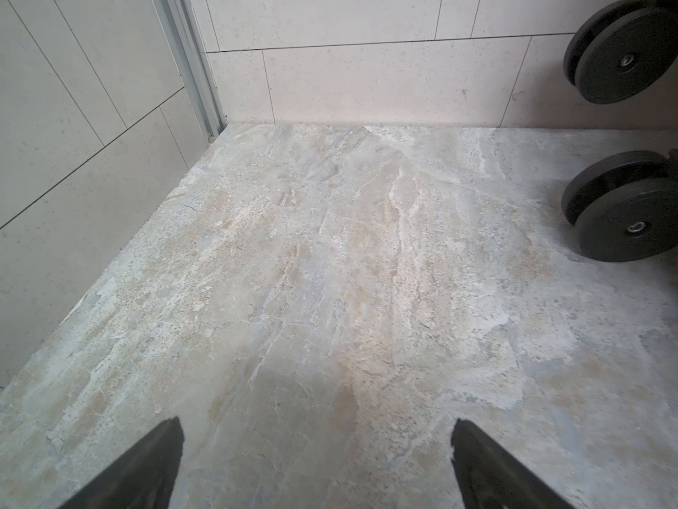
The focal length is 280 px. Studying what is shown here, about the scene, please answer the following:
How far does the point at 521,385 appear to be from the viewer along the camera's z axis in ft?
0.542

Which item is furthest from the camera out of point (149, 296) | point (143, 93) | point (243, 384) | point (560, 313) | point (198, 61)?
point (198, 61)

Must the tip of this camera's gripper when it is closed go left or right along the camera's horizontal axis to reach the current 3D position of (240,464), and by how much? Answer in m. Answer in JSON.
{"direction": "left", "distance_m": 0.043}

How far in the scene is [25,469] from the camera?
140 millimetres

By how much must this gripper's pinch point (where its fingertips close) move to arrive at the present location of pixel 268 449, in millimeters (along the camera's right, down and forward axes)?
(-30, 42, 55)

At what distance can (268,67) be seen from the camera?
1.325 ft

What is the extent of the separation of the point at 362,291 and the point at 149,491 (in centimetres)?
16.1

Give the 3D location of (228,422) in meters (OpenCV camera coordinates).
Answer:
(-0.064, 0.090, 0.154)

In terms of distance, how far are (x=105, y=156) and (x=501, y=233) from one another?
38.0 cm

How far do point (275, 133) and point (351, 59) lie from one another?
12.9cm

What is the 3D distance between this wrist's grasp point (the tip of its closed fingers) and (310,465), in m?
0.068

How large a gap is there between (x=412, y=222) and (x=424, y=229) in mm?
12

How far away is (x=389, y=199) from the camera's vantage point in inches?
10.97

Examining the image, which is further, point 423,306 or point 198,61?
point 198,61

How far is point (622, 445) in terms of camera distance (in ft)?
0.480

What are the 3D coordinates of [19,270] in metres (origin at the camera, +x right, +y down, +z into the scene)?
(-0.260, 0.011, 0.209)

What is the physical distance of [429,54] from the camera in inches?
14.18

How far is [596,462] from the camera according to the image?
0.141m

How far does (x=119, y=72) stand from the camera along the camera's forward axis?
0.957 feet

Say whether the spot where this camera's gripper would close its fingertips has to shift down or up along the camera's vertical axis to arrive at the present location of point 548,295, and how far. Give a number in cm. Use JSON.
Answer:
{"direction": "up", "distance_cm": 2.9}

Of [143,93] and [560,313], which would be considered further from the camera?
[143,93]

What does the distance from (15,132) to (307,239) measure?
24.3 cm

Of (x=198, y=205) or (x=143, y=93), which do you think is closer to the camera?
(x=198, y=205)

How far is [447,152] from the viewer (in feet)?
1.069

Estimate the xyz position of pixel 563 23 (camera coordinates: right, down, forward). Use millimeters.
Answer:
(227, -219, 325)

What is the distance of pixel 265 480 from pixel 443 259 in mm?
180

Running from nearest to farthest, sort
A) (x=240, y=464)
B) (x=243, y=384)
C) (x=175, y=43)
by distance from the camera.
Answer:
(x=240, y=464) → (x=243, y=384) → (x=175, y=43)
